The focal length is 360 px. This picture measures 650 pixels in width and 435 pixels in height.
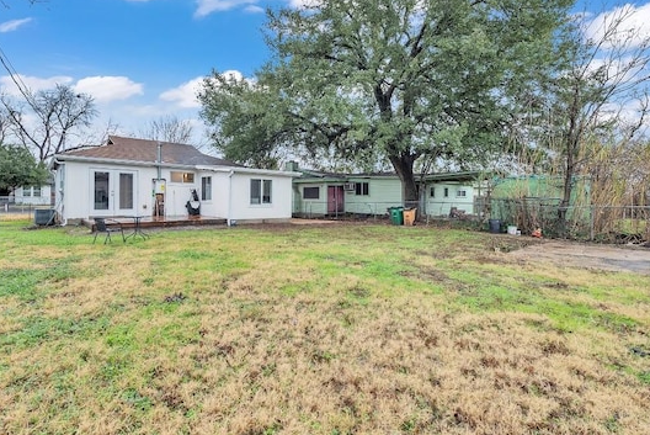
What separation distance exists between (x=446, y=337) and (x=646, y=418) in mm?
1465

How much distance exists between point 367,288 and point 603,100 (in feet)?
35.9

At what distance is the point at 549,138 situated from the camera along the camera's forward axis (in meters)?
12.9

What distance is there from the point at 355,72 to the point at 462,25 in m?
3.96

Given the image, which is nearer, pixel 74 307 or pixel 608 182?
pixel 74 307

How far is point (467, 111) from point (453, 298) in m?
11.3

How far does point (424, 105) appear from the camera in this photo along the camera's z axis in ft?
45.3

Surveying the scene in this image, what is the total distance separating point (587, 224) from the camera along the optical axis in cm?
1159

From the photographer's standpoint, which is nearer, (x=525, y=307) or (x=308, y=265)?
(x=525, y=307)

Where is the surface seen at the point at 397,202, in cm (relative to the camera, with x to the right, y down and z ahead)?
(382, -82, 1963)

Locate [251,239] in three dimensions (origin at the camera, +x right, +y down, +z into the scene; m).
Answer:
(-2.05, 0.61, 9.84)

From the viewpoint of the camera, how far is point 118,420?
2.16m

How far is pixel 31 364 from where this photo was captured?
2.77 m

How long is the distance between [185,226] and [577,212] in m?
12.9

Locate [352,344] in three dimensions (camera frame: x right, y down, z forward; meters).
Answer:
(0.25, 1.18, 3.41)

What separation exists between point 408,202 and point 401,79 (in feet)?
18.5

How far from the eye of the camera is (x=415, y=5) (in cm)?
1323

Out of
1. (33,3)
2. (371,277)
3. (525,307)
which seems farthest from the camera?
(371,277)

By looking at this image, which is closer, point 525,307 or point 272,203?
point 525,307

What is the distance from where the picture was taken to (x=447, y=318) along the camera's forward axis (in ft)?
13.6

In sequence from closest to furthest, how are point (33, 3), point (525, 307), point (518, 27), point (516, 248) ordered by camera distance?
1. point (33, 3)
2. point (525, 307)
3. point (516, 248)
4. point (518, 27)

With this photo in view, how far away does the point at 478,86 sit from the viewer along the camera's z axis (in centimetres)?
1319

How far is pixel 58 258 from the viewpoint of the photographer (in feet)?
22.0
